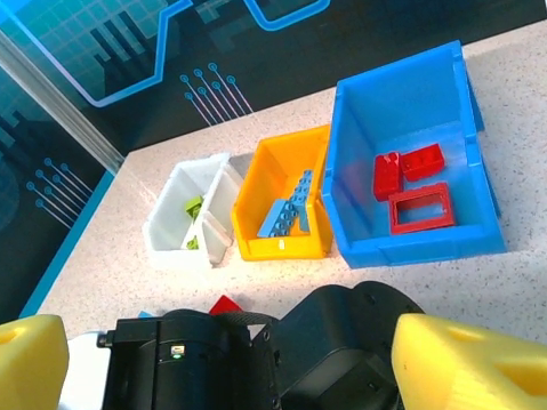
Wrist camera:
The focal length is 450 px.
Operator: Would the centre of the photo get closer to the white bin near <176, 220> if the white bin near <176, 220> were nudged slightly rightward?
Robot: yes
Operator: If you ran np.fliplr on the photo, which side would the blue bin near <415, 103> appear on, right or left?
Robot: left
